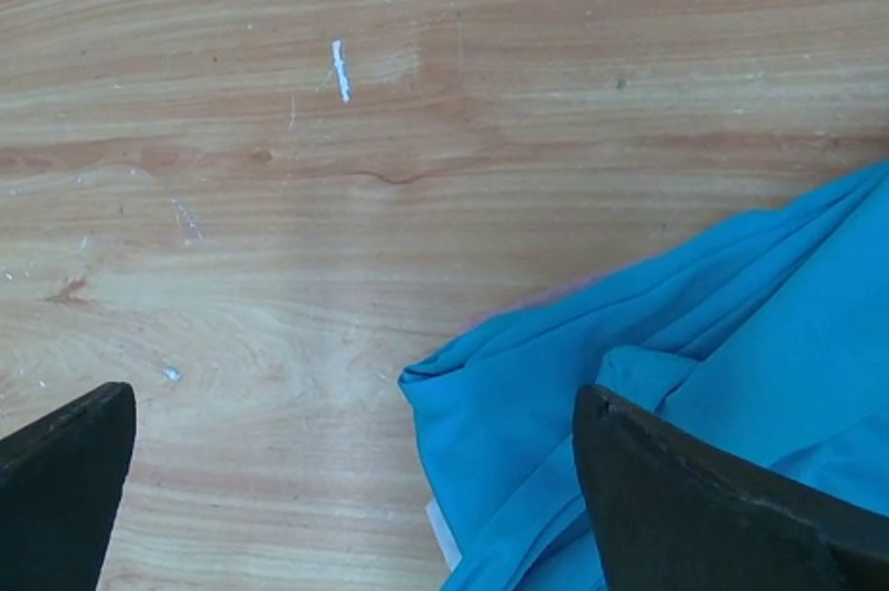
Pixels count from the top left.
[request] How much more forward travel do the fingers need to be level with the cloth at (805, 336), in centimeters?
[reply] 4.3cm
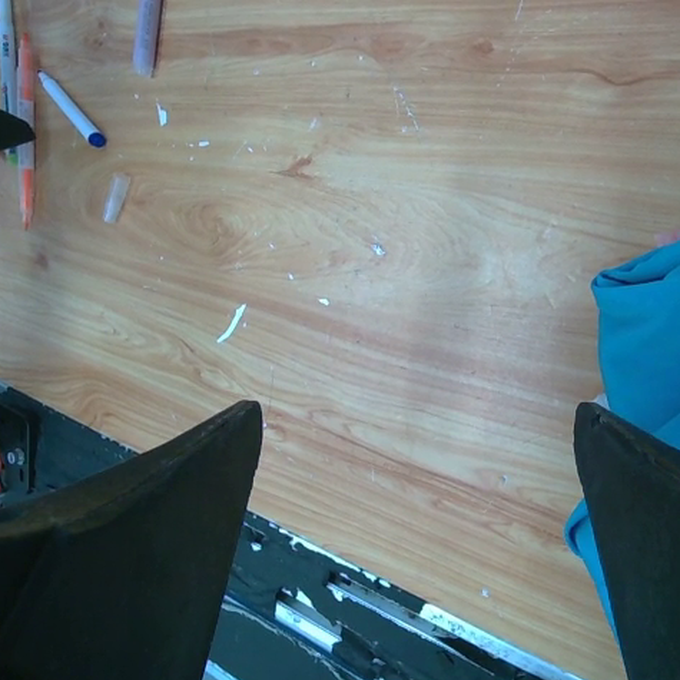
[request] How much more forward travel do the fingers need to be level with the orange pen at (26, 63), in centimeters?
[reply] 33.2cm
